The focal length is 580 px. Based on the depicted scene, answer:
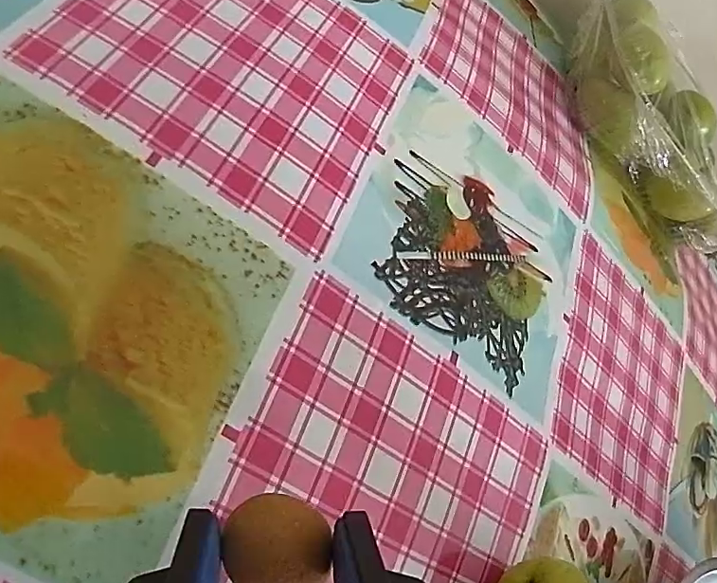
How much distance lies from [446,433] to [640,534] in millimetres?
157

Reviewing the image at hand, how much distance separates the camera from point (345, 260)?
0.199 meters

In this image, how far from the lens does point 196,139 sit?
0.588 feet

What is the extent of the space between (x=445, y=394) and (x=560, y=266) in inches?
4.43

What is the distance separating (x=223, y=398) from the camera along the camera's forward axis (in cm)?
15.7

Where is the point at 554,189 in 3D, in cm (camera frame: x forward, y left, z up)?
(29.6, -10.5, 5.6)

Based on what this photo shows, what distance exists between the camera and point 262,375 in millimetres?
167

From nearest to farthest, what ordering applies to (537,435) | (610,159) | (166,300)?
(166,300) < (537,435) < (610,159)

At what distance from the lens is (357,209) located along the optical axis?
210 mm

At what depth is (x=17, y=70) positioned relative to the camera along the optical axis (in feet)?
0.489

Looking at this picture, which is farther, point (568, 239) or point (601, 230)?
point (601, 230)

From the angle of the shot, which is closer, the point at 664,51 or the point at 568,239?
the point at 568,239

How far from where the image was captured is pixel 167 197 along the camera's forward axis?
166 mm

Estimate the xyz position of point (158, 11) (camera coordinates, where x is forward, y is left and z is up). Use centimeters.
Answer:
(18.7, 6.8, 10.5)

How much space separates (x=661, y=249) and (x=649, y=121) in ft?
0.325

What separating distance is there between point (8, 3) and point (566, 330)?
26.8 cm

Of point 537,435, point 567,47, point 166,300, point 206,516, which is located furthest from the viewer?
point 567,47

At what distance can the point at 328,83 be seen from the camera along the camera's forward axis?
223 millimetres

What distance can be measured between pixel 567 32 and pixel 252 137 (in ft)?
1.093

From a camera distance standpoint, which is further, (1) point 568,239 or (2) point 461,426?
(1) point 568,239

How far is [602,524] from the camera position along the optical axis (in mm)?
246

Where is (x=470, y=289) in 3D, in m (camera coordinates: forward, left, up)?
(0.233, -0.045, 0.001)

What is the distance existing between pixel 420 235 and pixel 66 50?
0.145 m
